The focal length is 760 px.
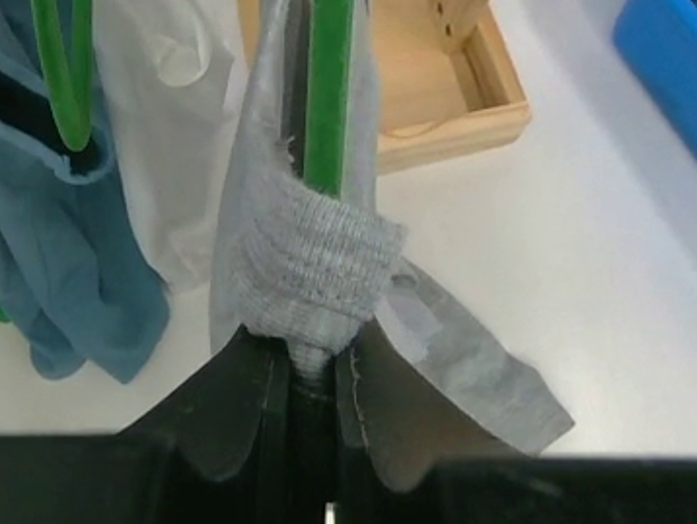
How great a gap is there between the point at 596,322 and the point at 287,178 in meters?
0.568

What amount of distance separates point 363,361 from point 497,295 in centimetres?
54.0

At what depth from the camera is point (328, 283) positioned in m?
0.109

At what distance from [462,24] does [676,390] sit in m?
0.345

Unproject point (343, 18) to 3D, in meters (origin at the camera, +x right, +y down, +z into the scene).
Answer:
(-0.001, -0.034, 0.105)

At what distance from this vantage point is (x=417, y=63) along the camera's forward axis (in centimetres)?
67.4

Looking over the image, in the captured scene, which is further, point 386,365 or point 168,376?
point 168,376

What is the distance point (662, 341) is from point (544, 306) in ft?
0.331

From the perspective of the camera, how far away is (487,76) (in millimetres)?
648

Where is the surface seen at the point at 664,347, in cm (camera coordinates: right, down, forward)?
(25.6, 6.9, 63.5)

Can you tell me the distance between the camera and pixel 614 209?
26.12 inches

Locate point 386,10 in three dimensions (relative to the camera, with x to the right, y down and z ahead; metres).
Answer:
(0.035, -0.230, 0.685)

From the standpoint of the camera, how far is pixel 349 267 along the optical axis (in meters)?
0.109

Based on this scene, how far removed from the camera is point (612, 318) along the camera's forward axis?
2.087 ft

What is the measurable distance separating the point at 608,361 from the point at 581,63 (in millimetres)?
273

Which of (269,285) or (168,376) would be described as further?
(168,376)

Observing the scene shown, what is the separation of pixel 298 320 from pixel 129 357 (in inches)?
18.81

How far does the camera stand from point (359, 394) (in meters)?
0.092

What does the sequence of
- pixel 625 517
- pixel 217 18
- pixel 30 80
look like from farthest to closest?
pixel 217 18, pixel 30 80, pixel 625 517

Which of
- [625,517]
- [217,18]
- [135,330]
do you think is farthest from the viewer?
[135,330]

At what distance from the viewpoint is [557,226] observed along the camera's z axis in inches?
25.69

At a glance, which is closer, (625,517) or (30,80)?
(625,517)

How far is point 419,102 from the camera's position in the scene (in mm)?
664
